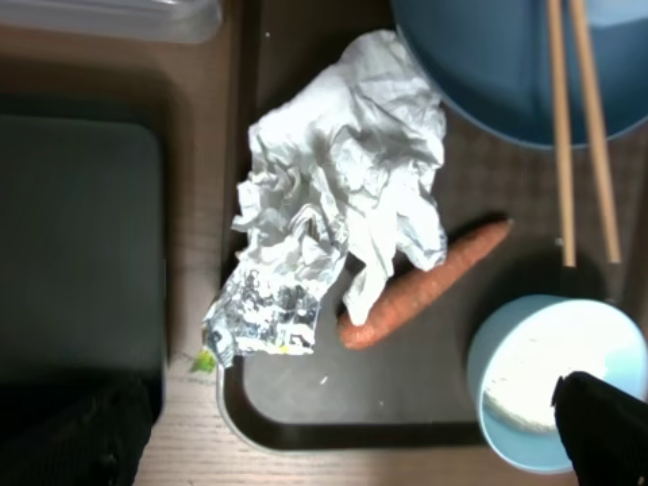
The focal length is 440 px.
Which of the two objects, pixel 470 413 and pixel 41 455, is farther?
pixel 470 413

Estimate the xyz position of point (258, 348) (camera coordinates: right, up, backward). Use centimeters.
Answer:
(-3.9, -6.4, -26.6)

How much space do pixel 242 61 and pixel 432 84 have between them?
0.109 m

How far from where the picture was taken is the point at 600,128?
22.9cm

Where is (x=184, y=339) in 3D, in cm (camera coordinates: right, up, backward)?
(-8.8, -6.1, -28.3)

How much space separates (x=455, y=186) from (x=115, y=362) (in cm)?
24.3

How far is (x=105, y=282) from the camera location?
0.884ft

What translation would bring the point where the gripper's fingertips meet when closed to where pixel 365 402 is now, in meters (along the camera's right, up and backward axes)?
(0.025, -0.078, -0.211)

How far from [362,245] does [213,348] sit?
0.347 ft

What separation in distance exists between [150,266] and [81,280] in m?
0.040

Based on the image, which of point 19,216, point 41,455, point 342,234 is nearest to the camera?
point 41,455

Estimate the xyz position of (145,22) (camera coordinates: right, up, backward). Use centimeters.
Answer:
(-9.7, 12.1, -24.4)

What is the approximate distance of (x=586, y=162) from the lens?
11.47 inches

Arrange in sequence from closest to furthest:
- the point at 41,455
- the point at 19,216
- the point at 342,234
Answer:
the point at 41,455 < the point at 342,234 < the point at 19,216

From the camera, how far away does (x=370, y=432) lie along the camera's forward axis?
308 millimetres

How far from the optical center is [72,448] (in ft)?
0.238

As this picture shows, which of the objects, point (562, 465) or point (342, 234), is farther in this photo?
point (562, 465)

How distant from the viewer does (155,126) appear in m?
0.259

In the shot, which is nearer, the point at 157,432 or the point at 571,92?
the point at 571,92

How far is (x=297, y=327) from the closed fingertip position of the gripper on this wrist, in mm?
170

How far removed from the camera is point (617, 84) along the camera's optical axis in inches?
10.10

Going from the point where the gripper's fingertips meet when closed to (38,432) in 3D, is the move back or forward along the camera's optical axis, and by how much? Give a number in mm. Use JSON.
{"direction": "back", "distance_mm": 26}

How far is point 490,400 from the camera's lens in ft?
0.996

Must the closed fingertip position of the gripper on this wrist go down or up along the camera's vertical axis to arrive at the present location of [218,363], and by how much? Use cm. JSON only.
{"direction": "down", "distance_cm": 4.0}

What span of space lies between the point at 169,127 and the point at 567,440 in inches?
9.70

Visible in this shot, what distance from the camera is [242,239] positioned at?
27.5 centimetres

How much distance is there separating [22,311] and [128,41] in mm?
169
